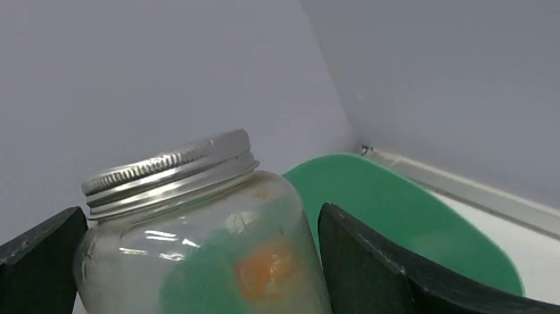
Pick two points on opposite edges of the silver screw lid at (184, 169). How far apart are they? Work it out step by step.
Real size ≈ 5.3 cm
Opposite edges: (86, 199), (249, 150)
Size in the image = √((249 - 86)² + (199 - 150)²) = 170 px
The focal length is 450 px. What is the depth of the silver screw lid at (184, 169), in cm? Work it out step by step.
Depth = focal length · real size / size in the image = 450 · 5.3 / 170 = 14.0 cm
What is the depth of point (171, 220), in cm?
12.6
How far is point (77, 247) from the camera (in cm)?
13.1
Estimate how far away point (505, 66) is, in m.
0.44
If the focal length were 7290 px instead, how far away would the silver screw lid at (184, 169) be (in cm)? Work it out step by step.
Depth = focal length · real size / size in the image = 7290 · 5.3 / 170 = 227.3 cm
